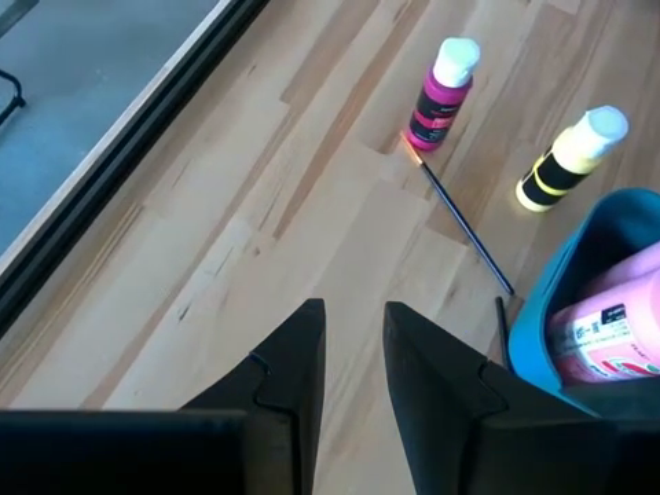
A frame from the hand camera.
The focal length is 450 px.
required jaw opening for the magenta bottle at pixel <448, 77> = 31 mm
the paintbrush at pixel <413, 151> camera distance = 384 mm
